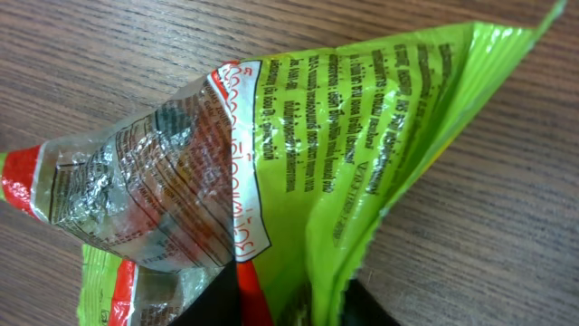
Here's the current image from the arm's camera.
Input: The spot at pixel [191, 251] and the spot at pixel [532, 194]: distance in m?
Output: 0.109
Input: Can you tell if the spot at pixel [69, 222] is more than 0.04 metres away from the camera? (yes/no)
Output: yes
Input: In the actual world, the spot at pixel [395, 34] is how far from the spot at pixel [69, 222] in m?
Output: 0.116
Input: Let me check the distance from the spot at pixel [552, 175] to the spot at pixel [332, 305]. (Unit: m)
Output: 0.079
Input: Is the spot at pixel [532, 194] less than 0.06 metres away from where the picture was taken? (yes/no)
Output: no
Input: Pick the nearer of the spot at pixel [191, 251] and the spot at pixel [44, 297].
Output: spot at pixel [191, 251]
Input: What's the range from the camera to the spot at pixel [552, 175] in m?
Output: 0.089
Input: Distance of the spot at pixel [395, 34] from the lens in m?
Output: 0.091
